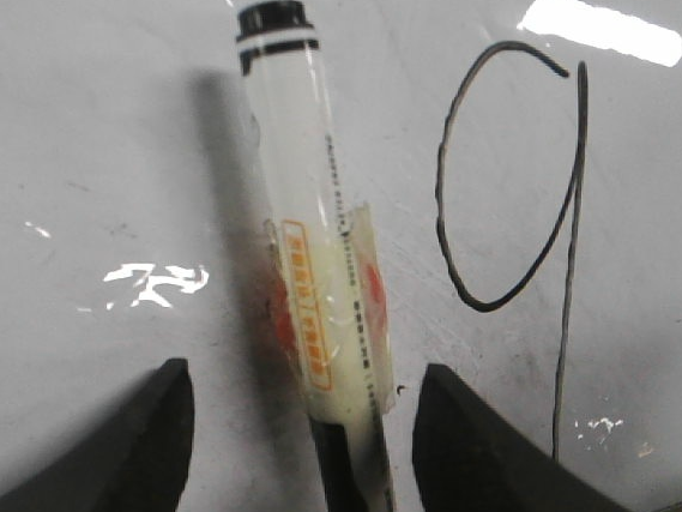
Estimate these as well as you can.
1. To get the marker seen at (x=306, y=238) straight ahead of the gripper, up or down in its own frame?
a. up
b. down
a
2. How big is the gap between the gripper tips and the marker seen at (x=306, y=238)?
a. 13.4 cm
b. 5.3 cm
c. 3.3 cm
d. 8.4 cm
c
